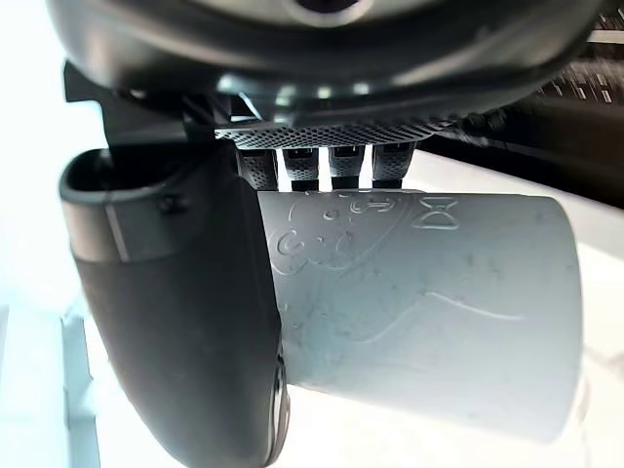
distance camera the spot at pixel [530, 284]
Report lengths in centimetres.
Approximately 7.1 cm

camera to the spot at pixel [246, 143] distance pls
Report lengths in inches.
Approximately 4.1 in

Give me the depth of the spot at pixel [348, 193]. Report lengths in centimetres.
Approximately 9.7 cm

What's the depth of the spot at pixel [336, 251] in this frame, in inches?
Approximately 3.4 in

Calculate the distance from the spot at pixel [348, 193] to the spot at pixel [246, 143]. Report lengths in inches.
Approximately 1.6 in

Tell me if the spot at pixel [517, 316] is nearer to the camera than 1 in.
No

